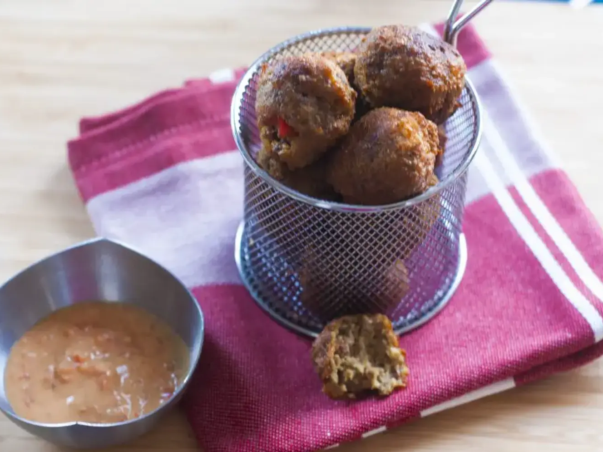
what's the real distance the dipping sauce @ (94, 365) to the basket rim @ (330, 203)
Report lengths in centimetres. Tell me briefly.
It comes to 10.5 centimetres.
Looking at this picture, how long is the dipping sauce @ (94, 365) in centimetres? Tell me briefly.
It's about 6.8 centimetres long.
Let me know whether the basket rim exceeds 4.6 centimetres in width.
yes
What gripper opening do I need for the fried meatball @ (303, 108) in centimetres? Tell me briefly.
Roughly 3.4 centimetres.
